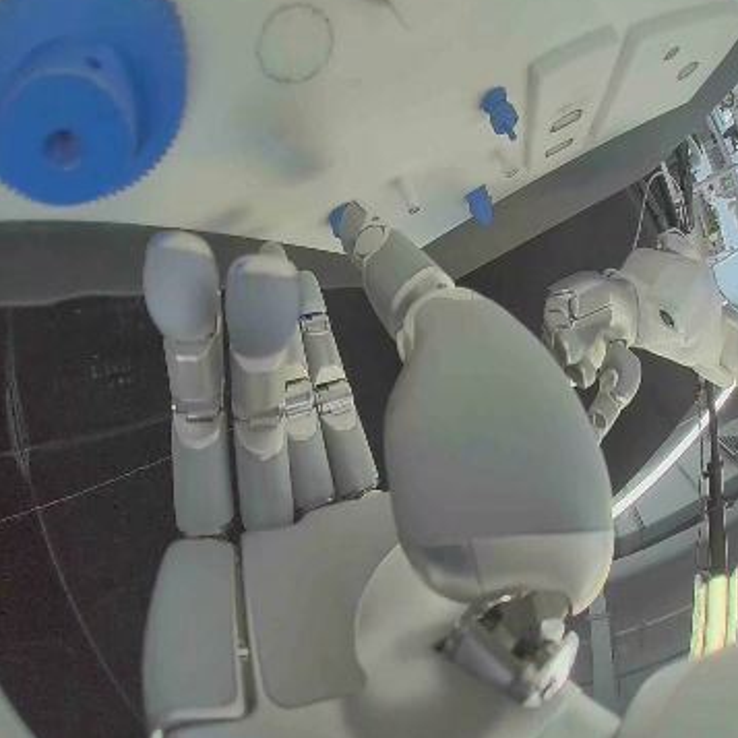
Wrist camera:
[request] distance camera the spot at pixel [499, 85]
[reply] 9.8 cm.
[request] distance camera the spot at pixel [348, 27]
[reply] 5.8 cm.
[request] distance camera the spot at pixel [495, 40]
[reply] 7.1 cm.
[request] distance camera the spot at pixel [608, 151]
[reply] 20.3 cm.
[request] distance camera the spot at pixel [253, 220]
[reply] 13.6 cm.
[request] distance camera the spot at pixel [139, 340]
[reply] 49.5 cm.
